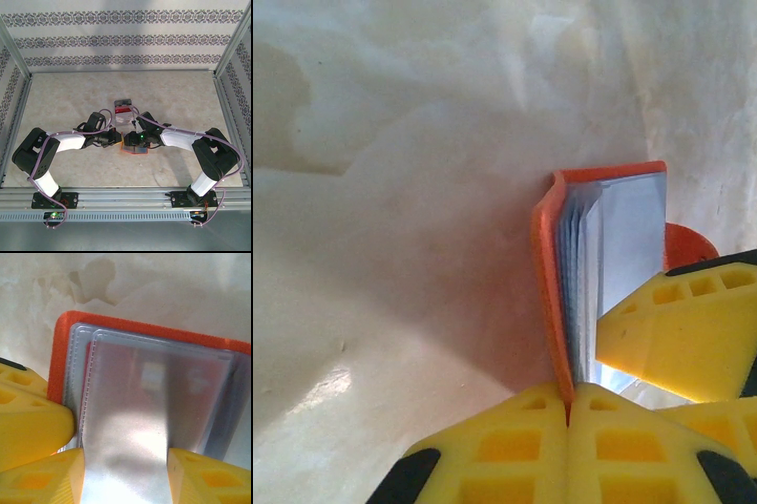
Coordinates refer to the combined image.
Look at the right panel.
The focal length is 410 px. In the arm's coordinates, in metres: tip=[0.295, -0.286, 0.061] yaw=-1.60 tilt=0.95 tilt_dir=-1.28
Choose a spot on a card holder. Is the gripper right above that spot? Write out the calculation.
Card holder: at (548, 284)
Going straight down, the gripper lands at: (444, 354)
Offset right in the image ≈ -0.010 m (measured parallel to the ground, though from here the point appears right of the landing spot)
Offset up in the image ≈ 0.031 m
Image right, in the arm's axes = (cos(yaw), sin(yaw)) = (cos(-1.60), sin(-1.60)) = (-0.029, -1.000)
Image up, in the arm's axes = (-sin(yaw), cos(yaw)) = (1.000, -0.029)
Move = offset right × image right + offset up × image up = -0.010 × (-0.029, -1.000) + 0.031 × (1.000, -0.029) = (0.031, 0.009) m
New position = tip + move = (0.295, -0.286) + (0.031, 0.009) = (0.326, -0.277) m
Distance to move = √(0.031² + 0.009²) = 0.032 m
Lined up (within 0.02 m)? 0.032 ≥ 0.02, so no
